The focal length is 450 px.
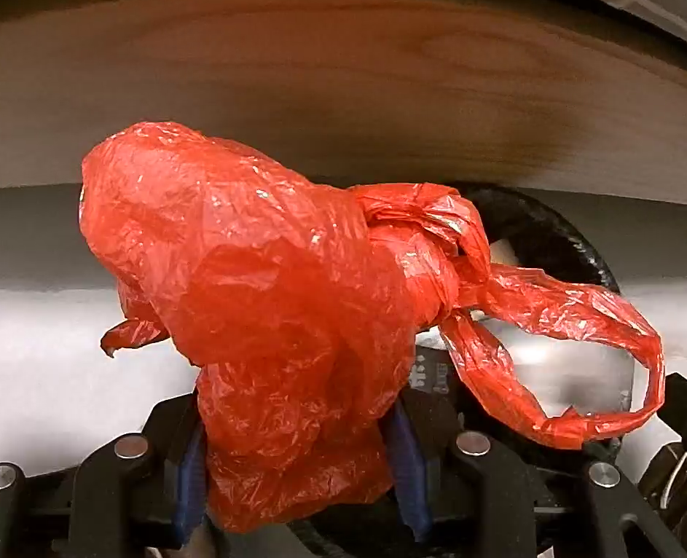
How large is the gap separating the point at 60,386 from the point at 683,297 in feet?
3.092

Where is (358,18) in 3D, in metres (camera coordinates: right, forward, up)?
(0.006, 0.120, 0.079)

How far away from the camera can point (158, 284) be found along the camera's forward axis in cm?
7.6

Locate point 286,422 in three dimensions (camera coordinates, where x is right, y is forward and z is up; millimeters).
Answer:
(-11, 85, -28)

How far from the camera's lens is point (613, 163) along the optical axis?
0.784ft

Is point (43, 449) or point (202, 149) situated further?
point (43, 449)

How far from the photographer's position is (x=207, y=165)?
7.7cm

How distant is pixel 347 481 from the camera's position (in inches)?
3.94

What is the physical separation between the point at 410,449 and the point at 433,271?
4.7cm

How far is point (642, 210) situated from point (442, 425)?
2.316 ft

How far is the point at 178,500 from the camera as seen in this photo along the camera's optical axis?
0.066 m

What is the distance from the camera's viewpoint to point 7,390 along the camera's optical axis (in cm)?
44.4

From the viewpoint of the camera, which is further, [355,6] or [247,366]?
[355,6]

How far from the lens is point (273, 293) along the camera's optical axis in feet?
0.250

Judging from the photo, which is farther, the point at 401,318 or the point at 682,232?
the point at 682,232

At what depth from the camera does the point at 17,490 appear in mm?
57

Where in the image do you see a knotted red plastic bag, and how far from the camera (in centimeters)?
(261,304), 7.6 centimeters

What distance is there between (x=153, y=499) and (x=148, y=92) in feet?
0.492
